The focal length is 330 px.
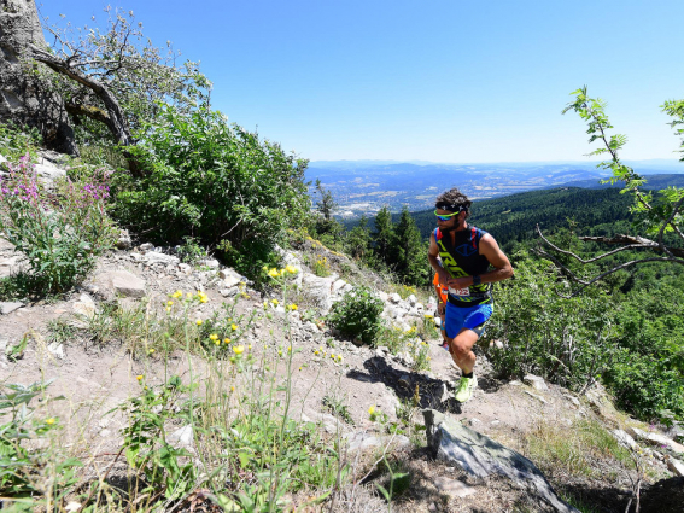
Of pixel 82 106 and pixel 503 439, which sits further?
pixel 82 106

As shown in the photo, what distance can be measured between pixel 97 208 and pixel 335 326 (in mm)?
3269

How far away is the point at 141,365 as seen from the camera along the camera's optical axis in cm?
291

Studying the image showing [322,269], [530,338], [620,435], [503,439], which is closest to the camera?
[503,439]

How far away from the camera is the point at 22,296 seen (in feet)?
10.0

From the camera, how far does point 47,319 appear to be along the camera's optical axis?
291 cm

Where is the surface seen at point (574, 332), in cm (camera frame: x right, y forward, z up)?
(359, 485, -117)

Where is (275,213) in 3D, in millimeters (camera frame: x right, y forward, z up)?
(-1025, 5125, 679)

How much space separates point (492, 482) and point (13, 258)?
4.89 metres

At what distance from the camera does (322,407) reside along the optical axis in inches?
122

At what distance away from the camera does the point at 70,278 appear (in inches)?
128

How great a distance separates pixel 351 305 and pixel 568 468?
2.97 m

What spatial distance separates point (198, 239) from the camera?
5242 millimetres

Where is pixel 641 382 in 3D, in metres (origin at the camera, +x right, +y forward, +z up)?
(7.26, 7.58, -3.04)

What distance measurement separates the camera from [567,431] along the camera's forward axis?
10.6 feet

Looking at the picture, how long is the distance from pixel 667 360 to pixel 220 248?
17.8 feet

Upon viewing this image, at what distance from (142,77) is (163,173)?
5697mm

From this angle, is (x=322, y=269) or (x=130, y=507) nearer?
(x=130, y=507)

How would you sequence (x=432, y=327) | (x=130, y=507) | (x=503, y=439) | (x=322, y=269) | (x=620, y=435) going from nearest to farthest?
(x=130, y=507) < (x=503, y=439) < (x=620, y=435) < (x=432, y=327) < (x=322, y=269)

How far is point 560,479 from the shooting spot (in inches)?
99.8

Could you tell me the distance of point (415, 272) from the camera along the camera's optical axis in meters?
32.5

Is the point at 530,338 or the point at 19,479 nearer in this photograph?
the point at 19,479

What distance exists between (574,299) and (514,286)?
0.82 meters
